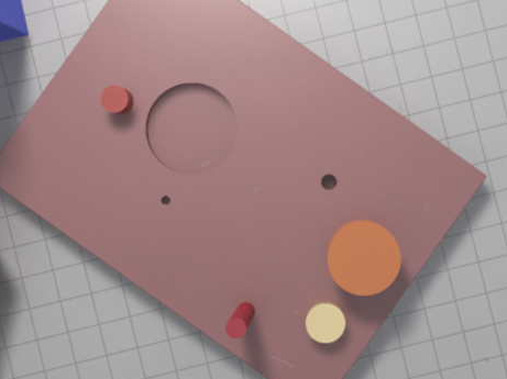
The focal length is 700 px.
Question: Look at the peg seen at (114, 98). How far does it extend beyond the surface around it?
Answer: 0.4in

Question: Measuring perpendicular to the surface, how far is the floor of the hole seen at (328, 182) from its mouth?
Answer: 0.3in

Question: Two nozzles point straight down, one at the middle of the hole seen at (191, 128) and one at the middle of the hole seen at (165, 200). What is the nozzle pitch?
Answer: 1.5in

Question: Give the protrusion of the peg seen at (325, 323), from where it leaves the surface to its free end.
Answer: 0.3in

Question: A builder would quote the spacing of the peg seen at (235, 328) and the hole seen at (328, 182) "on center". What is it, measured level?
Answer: 3.0in

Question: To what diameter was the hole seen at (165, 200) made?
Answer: 0.2in

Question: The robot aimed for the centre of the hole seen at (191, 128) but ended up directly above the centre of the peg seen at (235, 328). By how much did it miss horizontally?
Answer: 3.8in

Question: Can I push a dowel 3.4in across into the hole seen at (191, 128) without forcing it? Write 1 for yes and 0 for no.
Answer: 0

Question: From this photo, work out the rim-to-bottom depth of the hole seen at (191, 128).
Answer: 0.2in

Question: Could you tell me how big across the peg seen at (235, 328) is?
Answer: 0.4in

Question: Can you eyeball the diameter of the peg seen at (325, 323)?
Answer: 0.8in

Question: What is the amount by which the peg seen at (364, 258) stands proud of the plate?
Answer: 0.7in

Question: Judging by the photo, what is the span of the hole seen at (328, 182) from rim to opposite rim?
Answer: 0.3in

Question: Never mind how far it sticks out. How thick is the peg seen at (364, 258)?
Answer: 1.4in

